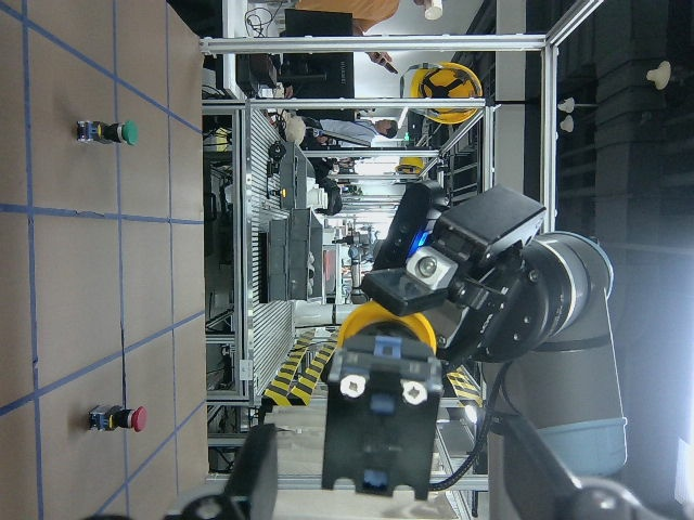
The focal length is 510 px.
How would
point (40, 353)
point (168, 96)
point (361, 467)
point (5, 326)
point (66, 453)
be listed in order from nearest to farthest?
point (361, 467) → point (5, 326) → point (40, 353) → point (66, 453) → point (168, 96)

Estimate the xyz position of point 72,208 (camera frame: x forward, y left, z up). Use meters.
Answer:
(0.734, 0.411, 0.074)

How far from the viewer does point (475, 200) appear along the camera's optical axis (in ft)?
1.108

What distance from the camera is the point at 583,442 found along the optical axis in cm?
38.2

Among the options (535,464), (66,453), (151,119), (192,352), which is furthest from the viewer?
(192,352)

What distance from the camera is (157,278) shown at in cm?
102.4

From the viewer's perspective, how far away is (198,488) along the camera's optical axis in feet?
3.954

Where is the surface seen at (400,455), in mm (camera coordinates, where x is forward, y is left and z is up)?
(296, -26, -114)

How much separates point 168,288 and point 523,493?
103.6 cm

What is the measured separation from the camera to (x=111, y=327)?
83.4 centimetres

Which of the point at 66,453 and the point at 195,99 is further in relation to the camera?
the point at 195,99

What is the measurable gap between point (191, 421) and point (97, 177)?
633mm

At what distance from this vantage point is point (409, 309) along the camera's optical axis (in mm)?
296

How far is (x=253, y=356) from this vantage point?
1.734 m

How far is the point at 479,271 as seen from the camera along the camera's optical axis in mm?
337

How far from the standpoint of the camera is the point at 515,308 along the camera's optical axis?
36.1 cm

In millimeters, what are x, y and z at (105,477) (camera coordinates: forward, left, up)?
(802, 397, -346)

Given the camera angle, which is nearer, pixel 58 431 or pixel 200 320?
pixel 58 431

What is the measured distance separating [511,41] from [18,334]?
48.21 inches

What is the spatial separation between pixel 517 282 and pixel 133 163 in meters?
0.798

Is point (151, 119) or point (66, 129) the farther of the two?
point (151, 119)

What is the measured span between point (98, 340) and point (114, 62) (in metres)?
0.469

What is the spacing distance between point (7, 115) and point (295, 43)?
831 millimetres
